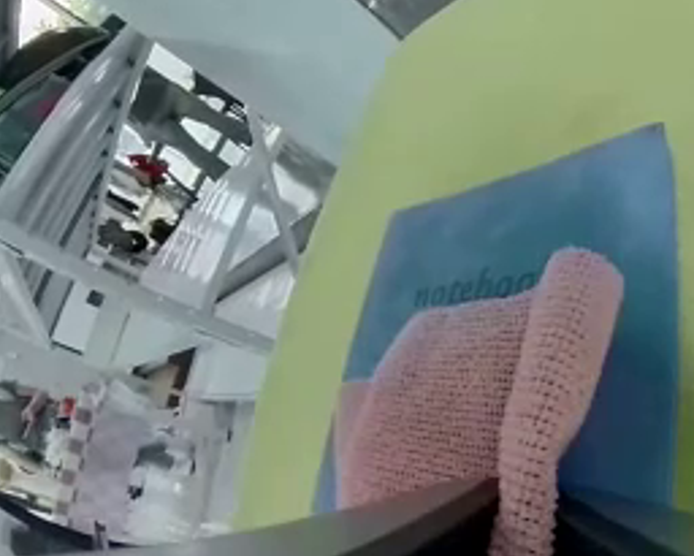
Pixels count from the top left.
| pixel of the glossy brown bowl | not found |
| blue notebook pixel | [624, 250] |
